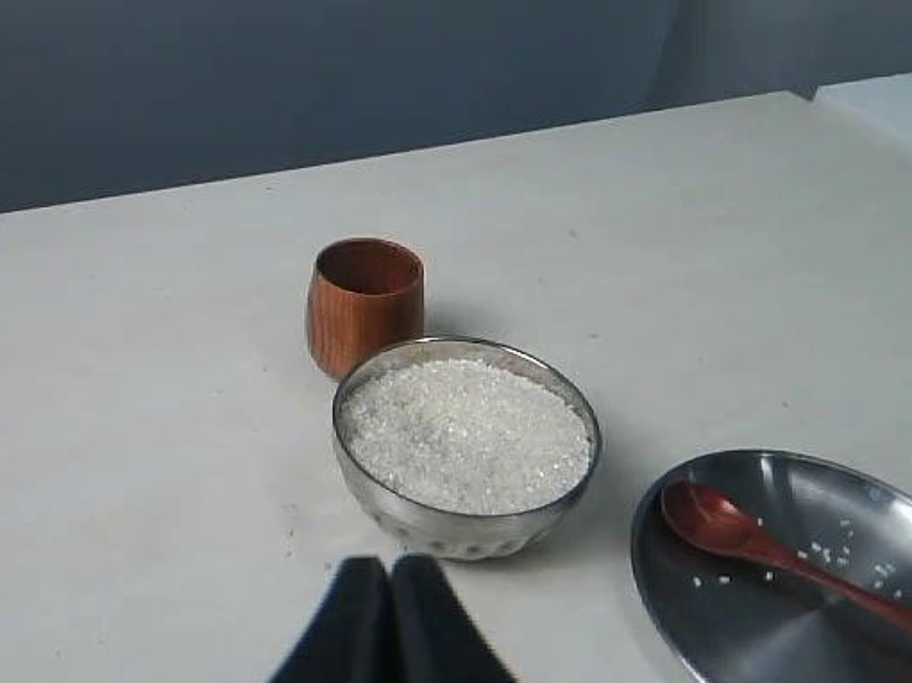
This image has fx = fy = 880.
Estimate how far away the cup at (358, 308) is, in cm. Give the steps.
Physical size: about 7.0 cm
Opposite edges: (308, 308), (422, 308)
Size in pixels = 422 - 308 = 114 px
Depth = focal length * physical size / size in pixels = 880 * 7.0 / 114 = 54.0 cm
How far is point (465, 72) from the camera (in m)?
1.138
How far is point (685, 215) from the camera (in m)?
0.793
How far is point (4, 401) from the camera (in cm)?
53.8
